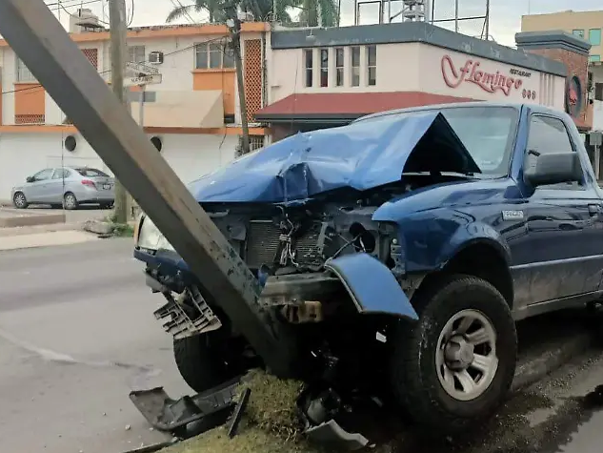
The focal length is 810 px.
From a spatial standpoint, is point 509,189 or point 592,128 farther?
point 592,128

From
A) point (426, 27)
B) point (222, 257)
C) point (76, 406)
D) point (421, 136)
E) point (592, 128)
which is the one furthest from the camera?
point (592, 128)

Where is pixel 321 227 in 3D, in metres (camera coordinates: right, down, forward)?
(0.10, 0.00, 4.12)

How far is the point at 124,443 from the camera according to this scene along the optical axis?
15.5 feet

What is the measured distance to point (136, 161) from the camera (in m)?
3.29

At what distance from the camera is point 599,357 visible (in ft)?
20.4

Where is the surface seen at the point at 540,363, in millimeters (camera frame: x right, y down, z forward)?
(1707, 983, 5671)

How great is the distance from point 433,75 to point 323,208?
80.5 ft

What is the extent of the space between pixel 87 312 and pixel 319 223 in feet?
16.6

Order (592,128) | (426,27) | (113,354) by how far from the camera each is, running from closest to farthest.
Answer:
(113,354)
(426,27)
(592,128)

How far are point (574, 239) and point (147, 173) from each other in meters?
3.13

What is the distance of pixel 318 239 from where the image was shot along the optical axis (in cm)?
409

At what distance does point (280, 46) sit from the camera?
30917 millimetres

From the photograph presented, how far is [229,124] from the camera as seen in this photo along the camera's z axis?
32.9 meters

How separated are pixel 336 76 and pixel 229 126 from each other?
17.7ft

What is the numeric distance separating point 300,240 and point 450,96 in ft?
82.6

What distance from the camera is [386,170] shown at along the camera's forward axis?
4.19 m

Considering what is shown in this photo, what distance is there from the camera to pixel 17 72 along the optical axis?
3777 cm

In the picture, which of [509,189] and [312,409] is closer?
[312,409]

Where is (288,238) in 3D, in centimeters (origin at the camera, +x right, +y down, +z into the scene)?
(-6, 6, 415)

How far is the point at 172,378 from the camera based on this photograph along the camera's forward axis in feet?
19.8

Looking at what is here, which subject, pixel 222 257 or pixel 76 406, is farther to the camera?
pixel 76 406

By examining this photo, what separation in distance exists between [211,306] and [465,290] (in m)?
1.34
